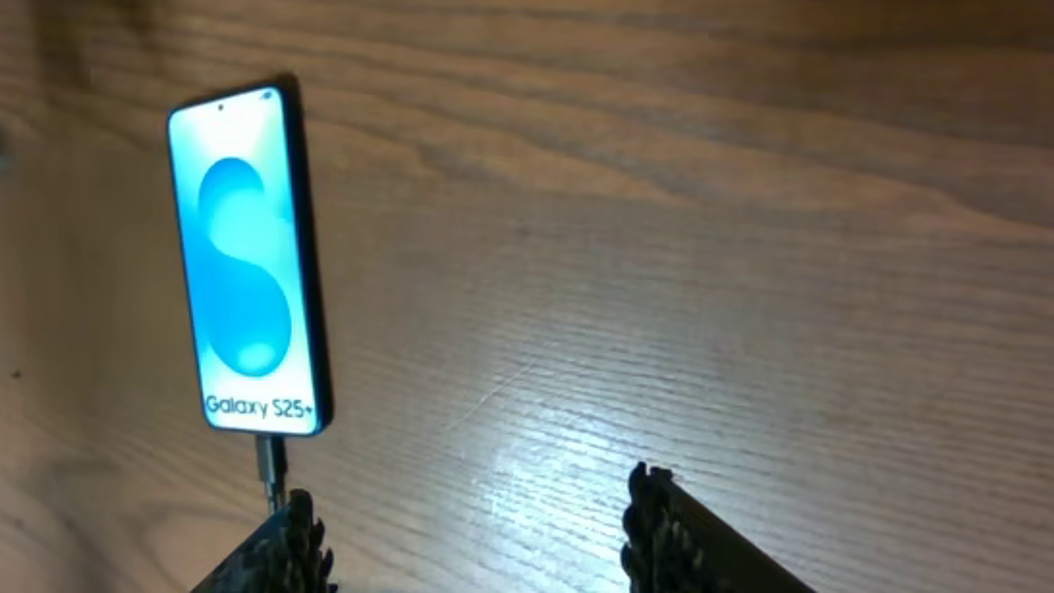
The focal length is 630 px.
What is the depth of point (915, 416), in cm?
19.1
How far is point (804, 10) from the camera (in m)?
0.189
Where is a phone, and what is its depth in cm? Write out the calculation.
Pixel: (236, 128)
Edges: (231, 91), (269, 433)
Size in pixels = sqrt((269 - 231)^2 + (433 - 91)^2) = 344 px
Physical size: about 15.6 cm
Depth = focal length * physical size / size in pixels = 630 * 15.6 / 344 = 28.6 cm
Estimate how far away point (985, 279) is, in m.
0.179
